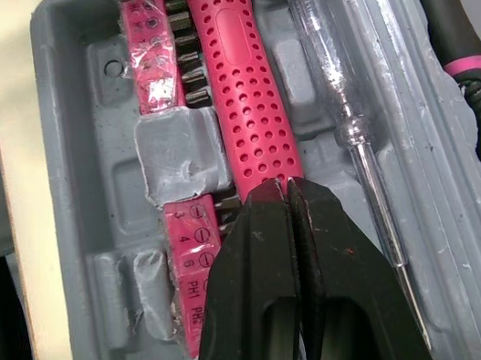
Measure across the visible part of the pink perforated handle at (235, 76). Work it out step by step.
True span: about 2.1 cm
Endpoints: (210, 84), (269, 67)
Apparent span = sqrt((269 - 210)^2 + (84 - 67)^2) = 61 px
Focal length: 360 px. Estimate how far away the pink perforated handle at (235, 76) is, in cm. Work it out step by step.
Depth = focal length * true span / apparent span = 360 * 2.1 / 61 = 12.4 cm
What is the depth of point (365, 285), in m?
0.061
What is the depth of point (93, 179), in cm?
12.9
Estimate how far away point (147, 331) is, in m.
0.119
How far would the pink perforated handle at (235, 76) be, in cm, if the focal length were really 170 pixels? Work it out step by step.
Depth = focal length * true span / apparent span = 170 * 2.1 / 61 = 5.9 cm
